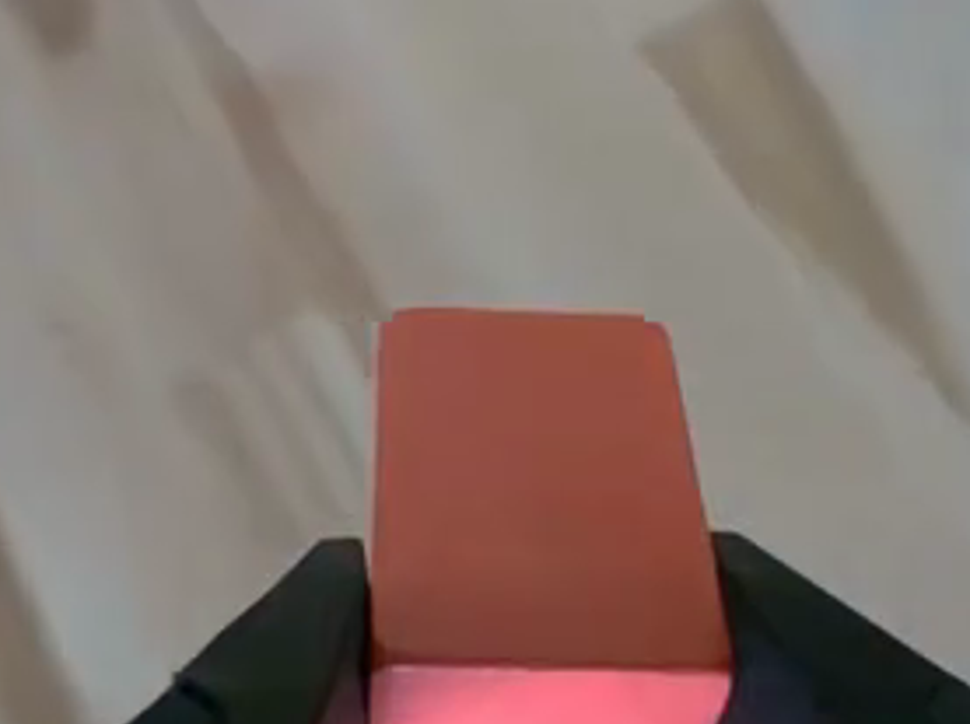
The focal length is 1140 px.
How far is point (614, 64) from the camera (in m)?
0.269
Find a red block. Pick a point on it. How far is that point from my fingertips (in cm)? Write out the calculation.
Where the fingertips would meet: pixel (533, 599), depth: about 11.0 cm
Red block: pixel (520, 477), depth: about 10.5 cm
Ahead = object depth - fingertip depth = 10.5 - 11.0 = -0.5 cm
Right of the fingertips: about -0.2 cm
Down from the fingertips: about -1.2 cm
Distance = sqrt(ahead^2 + right^2 + down^2) = sqrt((-0.5)^2 + (-0.2)^2 + (-1.2)^2) = 1.3 cm
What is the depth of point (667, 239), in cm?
25.6
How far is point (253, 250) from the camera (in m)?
0.267
